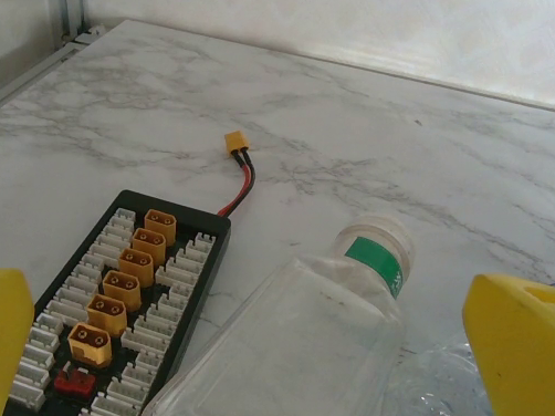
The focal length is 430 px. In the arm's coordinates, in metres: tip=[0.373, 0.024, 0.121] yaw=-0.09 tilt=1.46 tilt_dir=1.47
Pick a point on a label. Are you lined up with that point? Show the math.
Label: pixel (363, 250)
Where the gripper would land if lowered straight down: (222, 411)
Offset right in the picture ≈ 0.063 m
Offset up in the picture ≈ 0.081 m
Picture right, in the arm's axes = (cos(yaw), sin(yaw)) = (cos(-0.09), sin(-0.09)) = (0.996, -0.090)
Picture up, in the arm's axes = (-sin(yaw), cos(yaw)) = (0.090, 0.996)
Move = offset right × picture right + offset up × picture up = 0.063 × (0.996, -0.090) + 0.081 × (0.090, 0.996) = (0.070, 0.075) m
Target = tip + move = (0.373, 0.024) + (0.070, 0.075) = (0.443, 0.099) m
Length of the move = √(0.070² + 0.075²) = 0.103 m
Lined up (within 0.02 m)? 0.103 ≥ 0.02, so no
